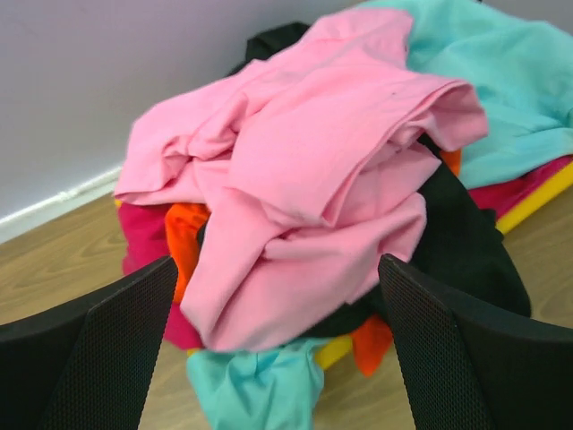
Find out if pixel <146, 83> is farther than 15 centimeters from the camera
Yep
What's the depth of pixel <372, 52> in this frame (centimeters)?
23.5 centimeters
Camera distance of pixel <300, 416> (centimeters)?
22.7 centimeters
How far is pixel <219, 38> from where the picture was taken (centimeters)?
34.1 centimeters
